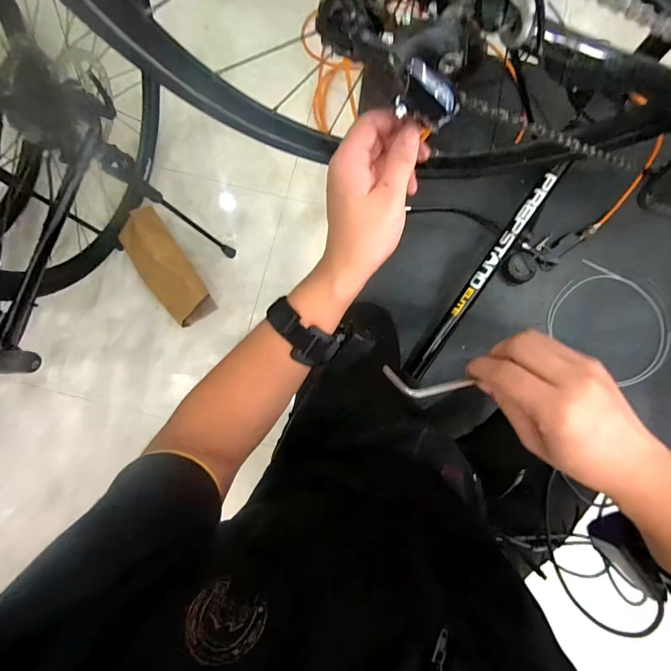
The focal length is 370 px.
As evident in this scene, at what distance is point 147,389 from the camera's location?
895 mm

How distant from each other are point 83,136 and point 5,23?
0.494ft

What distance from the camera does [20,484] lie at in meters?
0.907

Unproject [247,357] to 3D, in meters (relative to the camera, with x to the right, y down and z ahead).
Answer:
(-0.078, 0.019, 0.342)

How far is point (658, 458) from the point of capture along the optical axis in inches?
9.57

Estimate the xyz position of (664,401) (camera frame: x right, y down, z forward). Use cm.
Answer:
(99.2, 19.6, 107.3)

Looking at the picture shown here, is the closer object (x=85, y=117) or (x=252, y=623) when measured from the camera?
(x=252, y=623)

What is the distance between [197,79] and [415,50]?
0.877ft

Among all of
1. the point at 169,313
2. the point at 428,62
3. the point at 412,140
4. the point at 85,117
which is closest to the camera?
the point at 428,62

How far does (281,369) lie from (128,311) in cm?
77.3

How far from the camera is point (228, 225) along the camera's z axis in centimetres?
97.7

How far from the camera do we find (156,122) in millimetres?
956

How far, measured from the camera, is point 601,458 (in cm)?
24.3

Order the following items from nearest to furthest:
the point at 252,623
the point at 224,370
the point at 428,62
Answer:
the point at 252,623, the point at 428,62, the point at 224,370

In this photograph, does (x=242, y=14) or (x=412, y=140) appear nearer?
(x=412, y=140)

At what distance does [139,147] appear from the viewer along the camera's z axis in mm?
946

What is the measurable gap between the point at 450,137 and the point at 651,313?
0.775 meters

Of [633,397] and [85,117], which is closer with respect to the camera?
[85,117]

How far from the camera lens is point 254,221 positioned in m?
0.963

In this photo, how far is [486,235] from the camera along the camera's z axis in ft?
2.999

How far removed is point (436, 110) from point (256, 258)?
75.0 centimetres

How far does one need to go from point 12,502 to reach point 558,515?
1.131 m

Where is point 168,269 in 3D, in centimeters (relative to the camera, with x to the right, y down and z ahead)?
(-36.5, -14.8, 84.4)
